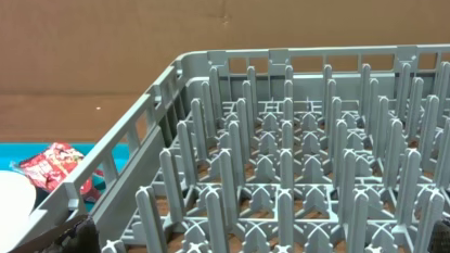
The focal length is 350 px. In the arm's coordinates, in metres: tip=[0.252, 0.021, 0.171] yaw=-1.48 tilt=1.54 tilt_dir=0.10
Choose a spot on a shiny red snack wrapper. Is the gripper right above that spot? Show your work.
Shiny red snack wrapper: pixel (47, 167)
Spot straight below the gripper: below the image
Offset right in the image ≈ -0.264 m
Offset up in the image ≈ 0.261 m
Image right, in the arm's axes = (cos(yaw), sin(yaw)) = (cos(-1.48), sin(-1.48)) = (0.091, -0.996)
Image up, in the arm's axes = (-sin(yaw), cos(yaw)) = (0.996, 0.091)
Move = offset right × image right + offset up × image up = -0.264 × (0.091, -0.996) + 0.261 × (0.996, 0.091) = (0.236, 0.287) m
New position = tip + move = (0.252, 0.021) + (0.236, 0.287) = (0.488, 0.308) m
Distance to move = √(0.236² + 0.287²) = 0.372 m
Lined up (within 0.02 m)? 0.372 ≥ 0.02, so no
